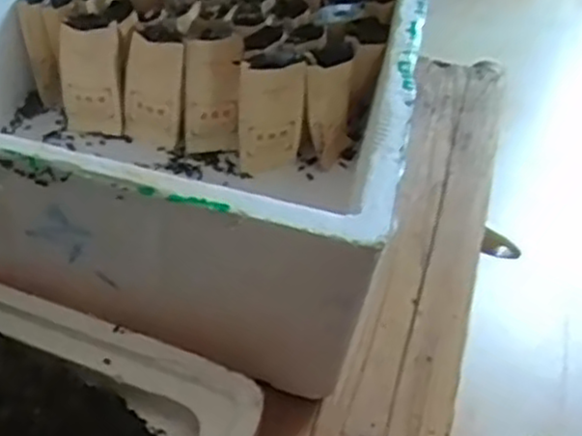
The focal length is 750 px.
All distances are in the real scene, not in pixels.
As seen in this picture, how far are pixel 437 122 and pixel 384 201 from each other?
368 mm

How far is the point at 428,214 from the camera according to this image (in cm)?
69.4

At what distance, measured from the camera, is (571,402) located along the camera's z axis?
1360mm

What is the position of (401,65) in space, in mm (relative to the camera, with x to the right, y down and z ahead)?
(81, -114, 572)

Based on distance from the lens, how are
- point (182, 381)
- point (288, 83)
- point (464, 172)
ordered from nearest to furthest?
point (182, 381), point (288, 83), point (464, 172)

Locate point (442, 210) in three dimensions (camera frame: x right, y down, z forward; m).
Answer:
(0.134, -0.008, 0.712)

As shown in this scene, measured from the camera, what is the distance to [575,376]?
1.362 meters

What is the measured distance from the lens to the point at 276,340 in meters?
0.514

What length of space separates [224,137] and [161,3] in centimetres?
13.5

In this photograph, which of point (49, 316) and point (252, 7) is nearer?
point (49, 316)

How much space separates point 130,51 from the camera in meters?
0.621

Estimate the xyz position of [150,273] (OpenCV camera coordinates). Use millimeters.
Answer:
(-93, 37, 490)

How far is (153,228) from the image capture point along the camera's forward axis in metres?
0.456

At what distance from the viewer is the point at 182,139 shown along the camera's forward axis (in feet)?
2.200

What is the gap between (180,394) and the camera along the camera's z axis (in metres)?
0.481

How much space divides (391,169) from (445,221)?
23.9 cm

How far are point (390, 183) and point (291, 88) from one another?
18.1cm

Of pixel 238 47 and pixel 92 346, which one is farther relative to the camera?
pixel 238 47

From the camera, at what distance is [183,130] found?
2.183 feet

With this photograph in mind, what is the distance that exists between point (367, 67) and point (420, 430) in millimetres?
316

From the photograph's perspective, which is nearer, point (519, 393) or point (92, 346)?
point (92, 346)

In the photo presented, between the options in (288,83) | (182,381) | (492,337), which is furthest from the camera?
(492,337)

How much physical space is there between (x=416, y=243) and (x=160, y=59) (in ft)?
0.891
